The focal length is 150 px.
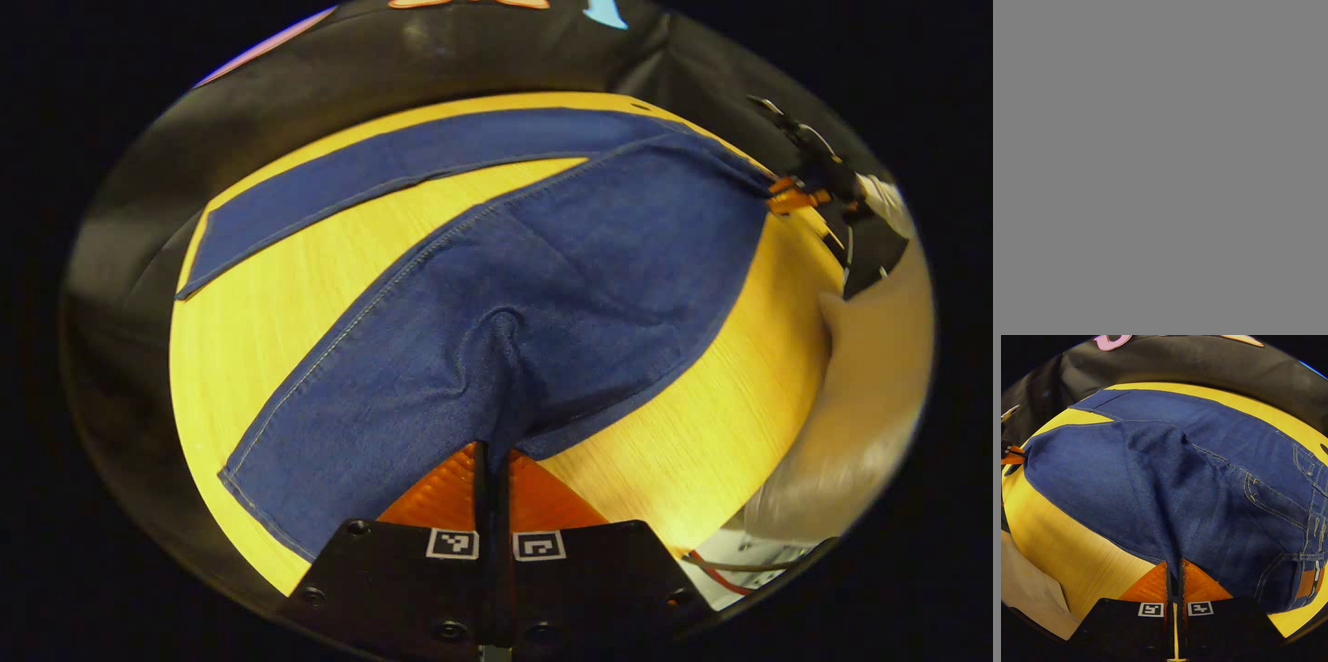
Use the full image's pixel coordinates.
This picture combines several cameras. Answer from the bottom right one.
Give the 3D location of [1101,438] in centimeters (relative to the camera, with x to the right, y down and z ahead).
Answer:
(-11.8, -12.5, 22.7)

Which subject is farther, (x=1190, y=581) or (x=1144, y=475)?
(x=1144, y=475)

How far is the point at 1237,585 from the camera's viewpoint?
0.123 metres

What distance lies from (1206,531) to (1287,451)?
238 mm

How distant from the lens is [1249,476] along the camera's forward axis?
0.173 metres

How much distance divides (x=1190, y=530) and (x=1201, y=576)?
0.209 ft

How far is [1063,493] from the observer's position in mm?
206

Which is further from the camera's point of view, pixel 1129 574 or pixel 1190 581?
pixel 1129 574

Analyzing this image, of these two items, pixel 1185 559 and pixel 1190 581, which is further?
pixel 1185 559

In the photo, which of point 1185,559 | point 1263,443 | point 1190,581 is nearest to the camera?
point 1190,581

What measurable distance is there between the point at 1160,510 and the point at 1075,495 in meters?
0.143

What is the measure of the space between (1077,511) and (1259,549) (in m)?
0.257

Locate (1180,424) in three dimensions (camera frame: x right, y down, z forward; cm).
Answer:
(2.5, -14.4, 21.9)

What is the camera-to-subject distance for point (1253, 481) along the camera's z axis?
169mm

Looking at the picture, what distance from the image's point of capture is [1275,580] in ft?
0.370

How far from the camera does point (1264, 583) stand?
0.115 metres

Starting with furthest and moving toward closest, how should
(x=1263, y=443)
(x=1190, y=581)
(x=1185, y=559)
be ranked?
(x=1263, y=443) → (x=1185, y=559) → (x=1190, y=581)

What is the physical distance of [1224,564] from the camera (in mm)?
138

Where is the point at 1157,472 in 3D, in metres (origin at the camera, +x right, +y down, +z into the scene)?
(-0.009, -0.037, 0.181)

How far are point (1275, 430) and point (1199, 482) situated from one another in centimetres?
24.4

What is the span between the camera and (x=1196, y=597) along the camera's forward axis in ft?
0.251

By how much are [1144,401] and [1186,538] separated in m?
0.344

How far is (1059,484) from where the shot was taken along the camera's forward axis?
0.696 ft
